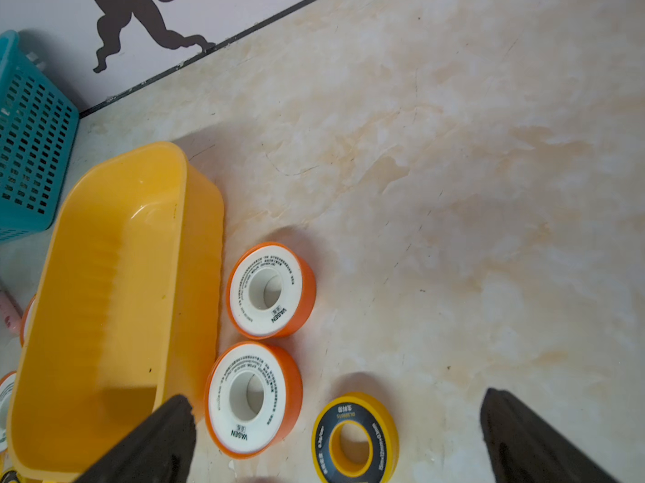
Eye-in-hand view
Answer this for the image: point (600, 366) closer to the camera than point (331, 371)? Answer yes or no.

yes

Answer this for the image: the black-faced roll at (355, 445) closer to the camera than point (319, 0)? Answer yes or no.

yes

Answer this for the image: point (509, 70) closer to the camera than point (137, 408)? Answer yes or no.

yes

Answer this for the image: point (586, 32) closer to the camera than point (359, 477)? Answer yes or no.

no

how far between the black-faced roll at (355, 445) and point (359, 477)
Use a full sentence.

The 3D distance between the black-faced roll at (355, 445) and point (359, 477) comes to 2.0 centimetres.

